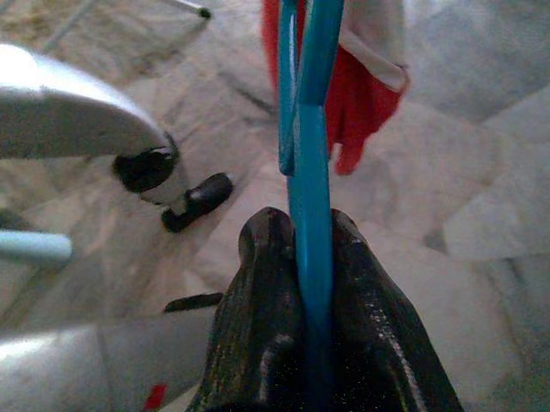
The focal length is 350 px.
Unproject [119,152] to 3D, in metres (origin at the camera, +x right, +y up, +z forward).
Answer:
(-0.176, 0.063, 0.390)

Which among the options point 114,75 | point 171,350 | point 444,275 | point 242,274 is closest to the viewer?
point 242,274

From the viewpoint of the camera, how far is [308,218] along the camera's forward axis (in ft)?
0.233

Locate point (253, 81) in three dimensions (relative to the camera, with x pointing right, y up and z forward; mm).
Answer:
(-52, 304, 822)

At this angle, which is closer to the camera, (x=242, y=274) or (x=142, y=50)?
(x=242, y=274)

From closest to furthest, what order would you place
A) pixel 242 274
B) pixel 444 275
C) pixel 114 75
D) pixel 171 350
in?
pixel 242 274
pixel 171 350
pixel 444 275
pixel 114 75

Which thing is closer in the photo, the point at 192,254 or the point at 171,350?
the point at 171,350

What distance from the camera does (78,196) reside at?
2.800 feet

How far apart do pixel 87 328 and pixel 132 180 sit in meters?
0.255

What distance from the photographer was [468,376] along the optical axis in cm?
61.6

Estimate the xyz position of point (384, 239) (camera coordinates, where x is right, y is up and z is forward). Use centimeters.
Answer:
(21.9, -6.4, 69.6)

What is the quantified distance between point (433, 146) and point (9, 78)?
27.75 inches

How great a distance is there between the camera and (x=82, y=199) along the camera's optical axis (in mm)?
850

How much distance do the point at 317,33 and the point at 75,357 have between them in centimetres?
21.9

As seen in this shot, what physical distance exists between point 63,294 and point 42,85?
0.694 m

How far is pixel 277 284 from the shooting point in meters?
0.062

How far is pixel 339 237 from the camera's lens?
72 millimetres

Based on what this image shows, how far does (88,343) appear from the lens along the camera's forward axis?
0.688ft

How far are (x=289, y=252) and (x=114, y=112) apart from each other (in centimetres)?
32.8

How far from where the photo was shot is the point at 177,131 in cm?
82.8

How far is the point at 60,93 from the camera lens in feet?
0.931

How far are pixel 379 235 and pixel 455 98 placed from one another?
346 millimetres

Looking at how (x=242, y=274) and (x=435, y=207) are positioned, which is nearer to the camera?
(x=242, y=274)
